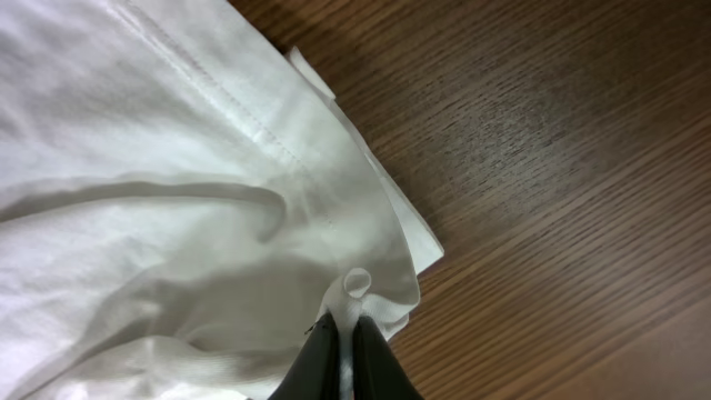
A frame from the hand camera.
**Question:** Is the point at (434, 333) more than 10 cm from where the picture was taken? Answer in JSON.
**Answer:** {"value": true}

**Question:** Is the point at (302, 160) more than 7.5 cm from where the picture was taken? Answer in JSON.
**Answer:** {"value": true}

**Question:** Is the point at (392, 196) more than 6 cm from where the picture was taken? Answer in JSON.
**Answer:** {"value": true}

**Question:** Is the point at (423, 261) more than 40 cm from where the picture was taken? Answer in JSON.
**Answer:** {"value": false}

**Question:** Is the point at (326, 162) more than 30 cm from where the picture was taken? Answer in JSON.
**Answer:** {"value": false}

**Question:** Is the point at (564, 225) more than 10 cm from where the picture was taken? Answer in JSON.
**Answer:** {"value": true}

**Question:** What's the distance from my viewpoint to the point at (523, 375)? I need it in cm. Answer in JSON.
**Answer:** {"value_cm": 23.3}

